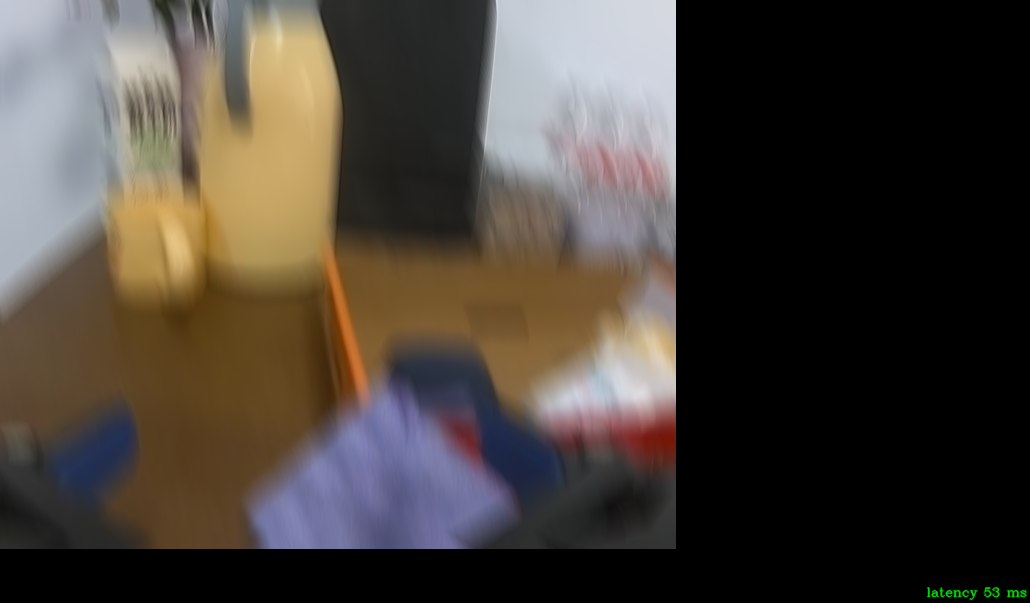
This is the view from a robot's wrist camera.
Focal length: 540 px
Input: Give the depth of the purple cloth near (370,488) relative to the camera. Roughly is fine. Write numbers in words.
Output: twenty-two centimetres
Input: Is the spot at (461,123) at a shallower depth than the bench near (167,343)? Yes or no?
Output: no
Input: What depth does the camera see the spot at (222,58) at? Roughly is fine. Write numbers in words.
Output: forty-one centimetres
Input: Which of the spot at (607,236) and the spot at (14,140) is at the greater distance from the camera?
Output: the spot at (14,140)
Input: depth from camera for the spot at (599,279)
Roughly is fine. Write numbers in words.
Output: forty-eight centimetres
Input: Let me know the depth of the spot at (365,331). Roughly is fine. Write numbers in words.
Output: forty-five centimetres
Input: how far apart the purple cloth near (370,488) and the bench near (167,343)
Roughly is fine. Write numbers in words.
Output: twenty-five centimetres
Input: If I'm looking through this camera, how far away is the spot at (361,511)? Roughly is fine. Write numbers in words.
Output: twenty-two centimetres
